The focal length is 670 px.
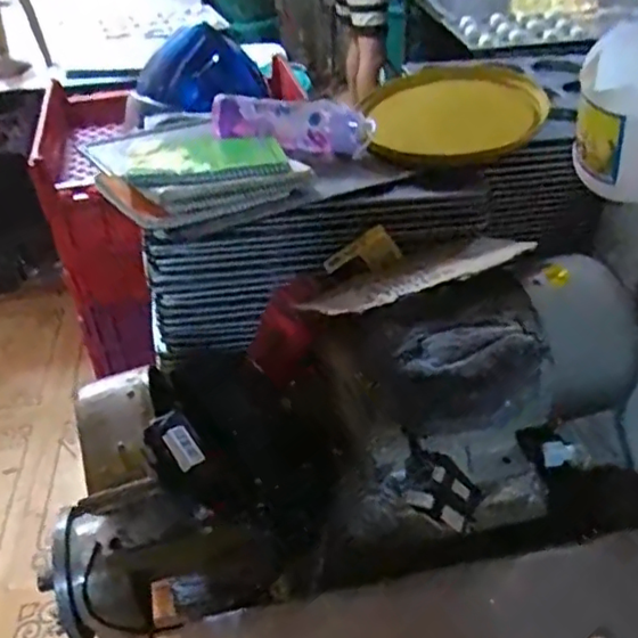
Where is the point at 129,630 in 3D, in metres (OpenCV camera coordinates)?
(-0.264, 0.434, 0.934)

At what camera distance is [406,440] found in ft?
2.680

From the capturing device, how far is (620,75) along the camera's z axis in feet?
2.501

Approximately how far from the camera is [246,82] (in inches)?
54.28

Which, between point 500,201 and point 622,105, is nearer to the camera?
point 622,105

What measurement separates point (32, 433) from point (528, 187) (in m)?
1.687

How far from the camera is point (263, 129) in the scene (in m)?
0.957

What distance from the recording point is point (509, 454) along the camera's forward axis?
86.6cm

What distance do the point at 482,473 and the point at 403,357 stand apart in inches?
9.21

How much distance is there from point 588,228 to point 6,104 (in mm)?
2117

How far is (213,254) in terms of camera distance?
84.2 centimetres

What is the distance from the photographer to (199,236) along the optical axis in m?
0.812

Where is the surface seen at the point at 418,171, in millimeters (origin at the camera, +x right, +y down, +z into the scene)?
(135, -200, 908)

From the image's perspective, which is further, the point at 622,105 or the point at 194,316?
the point at 194,316

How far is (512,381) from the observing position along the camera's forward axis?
0.733m

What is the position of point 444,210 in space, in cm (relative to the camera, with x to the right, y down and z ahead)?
(17.1, -14.8, 91.3)

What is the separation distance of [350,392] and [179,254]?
10.61 inches

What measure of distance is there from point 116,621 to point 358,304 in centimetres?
56.3

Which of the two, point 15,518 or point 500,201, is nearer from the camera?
point 500,201

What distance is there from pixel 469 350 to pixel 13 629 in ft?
4.328

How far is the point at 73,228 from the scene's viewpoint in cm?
132.5

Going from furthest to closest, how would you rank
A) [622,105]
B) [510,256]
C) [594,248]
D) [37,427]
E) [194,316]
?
[37,427] → [594,248] → [194,316] → [510,256] → [622,105]

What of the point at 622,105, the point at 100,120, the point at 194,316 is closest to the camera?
the point at 622,105
